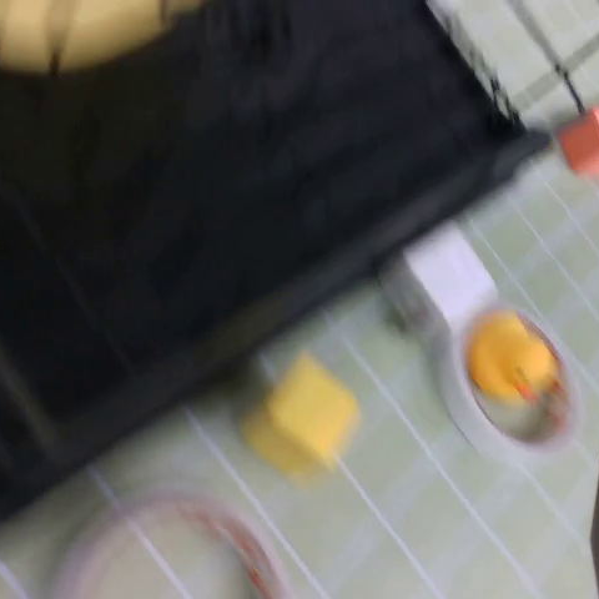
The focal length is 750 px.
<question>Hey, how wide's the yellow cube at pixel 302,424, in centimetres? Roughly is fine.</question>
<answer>It measures about 5 cm.</answer>
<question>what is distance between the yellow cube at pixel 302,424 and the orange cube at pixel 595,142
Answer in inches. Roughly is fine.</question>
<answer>Around 15 in, point to point.</answer>
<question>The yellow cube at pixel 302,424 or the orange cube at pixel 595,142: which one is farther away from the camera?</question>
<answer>The orange cube is more distant.</answer>
